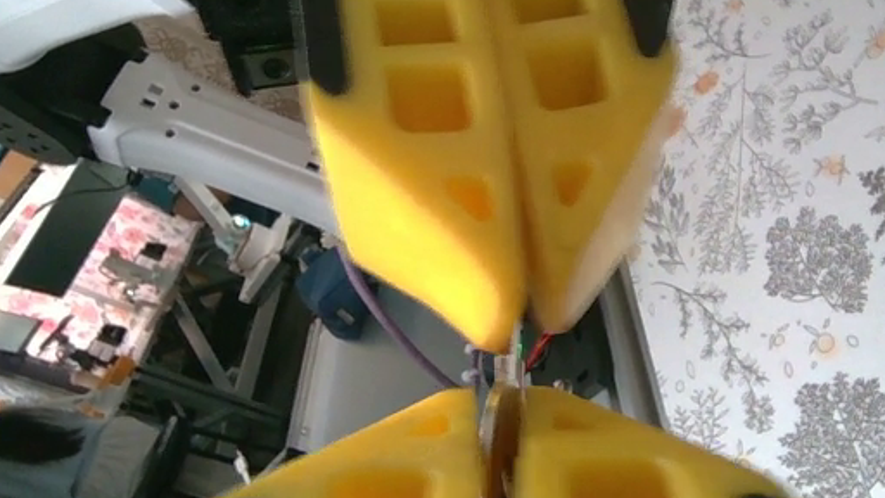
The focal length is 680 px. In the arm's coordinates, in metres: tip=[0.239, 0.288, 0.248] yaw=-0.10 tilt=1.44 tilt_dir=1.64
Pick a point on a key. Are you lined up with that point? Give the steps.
Key: at (496, 434)
Spot straight below the gripper: below the image
Error right in the image ≈ 0.010 m
Error up in the image ≈ -0.010 m (measured in the arm's xy plane; from this camera angle, the point appears above the landing spot)
Image right, in the arm's axes = (cos(yaw), sin(yaw)) = (cos(-0.10), sin(-0.10)) = (0.995, -0.100)
Image up, in the arm's axes = (-sin(yaw), cos(yaw)) = (0.100, 0.995)
Move = error right · image right + error up · image up = 0.010 · (0.995, -0.100) + (-0.010) · (0.100, 0.995) = (0.009, -0.011) m
Target = tip + move = (0.239, 0.288) + (0.009, -0.011) = (0.248, 0.277) m
Length of the move = √(0.009² + (-0.011)²) = 0.014 m
Lined up (within 0.02 m)? 0.014 < 0.02, so yes
